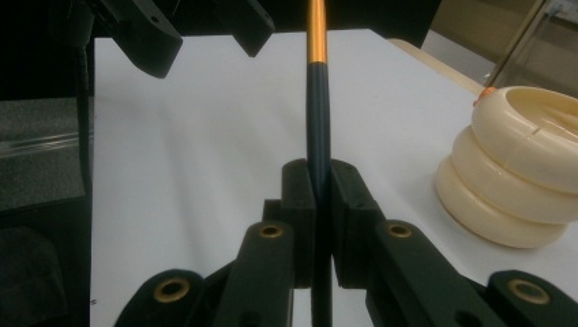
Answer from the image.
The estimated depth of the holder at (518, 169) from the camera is 19.6 centimetres.
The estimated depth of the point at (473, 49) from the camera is 150.8 centimetres.
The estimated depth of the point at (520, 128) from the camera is 19.2 centimetres.
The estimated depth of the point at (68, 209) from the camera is 34.1 centimetres.
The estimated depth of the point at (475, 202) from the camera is 23.0 centimetres.
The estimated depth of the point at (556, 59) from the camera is 117.2 centimetres.
